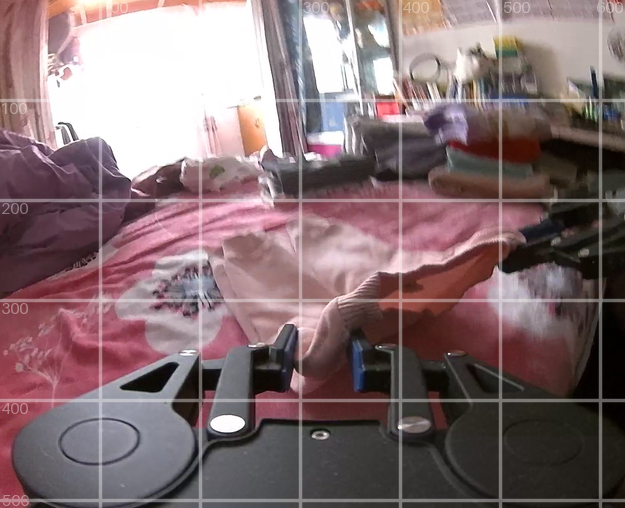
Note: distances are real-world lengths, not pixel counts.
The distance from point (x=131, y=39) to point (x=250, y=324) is 3742 millimetres.
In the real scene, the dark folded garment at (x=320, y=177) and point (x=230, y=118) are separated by 3221 millimetres, point to point.
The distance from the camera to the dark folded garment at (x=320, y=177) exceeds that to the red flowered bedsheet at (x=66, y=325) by 293 millimetres.
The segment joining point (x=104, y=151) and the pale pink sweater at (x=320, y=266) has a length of 741 millimetres.
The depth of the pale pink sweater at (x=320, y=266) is 340 millimetres.
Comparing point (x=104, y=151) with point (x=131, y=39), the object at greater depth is point (x=131, y=39).
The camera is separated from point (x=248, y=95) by 3101 millimetres.
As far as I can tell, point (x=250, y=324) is 271 millimetres from the camera.
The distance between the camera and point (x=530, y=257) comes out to 189 millimetres.
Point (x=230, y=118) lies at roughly 3314 millimetres from the camera.
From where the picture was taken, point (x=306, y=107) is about 2167 millimetres away.
